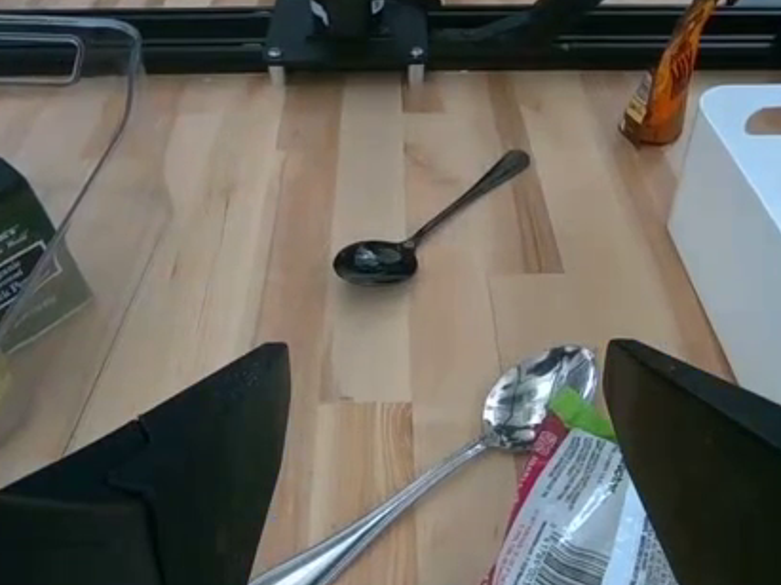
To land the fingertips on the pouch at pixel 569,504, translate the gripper 5.1 cm right, 10.4 cm down and 8.4 cm forward.
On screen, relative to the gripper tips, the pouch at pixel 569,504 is lower.
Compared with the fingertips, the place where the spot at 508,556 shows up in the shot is lower.
